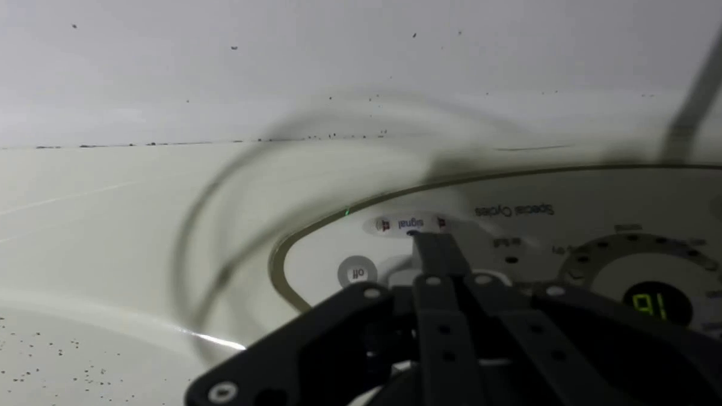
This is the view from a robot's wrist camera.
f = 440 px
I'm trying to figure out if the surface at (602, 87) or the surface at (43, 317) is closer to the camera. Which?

The surface at (43, 317)

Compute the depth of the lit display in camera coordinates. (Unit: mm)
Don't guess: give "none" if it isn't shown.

208 mm

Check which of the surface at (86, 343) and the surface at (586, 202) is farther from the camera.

The surface at (586, 202)

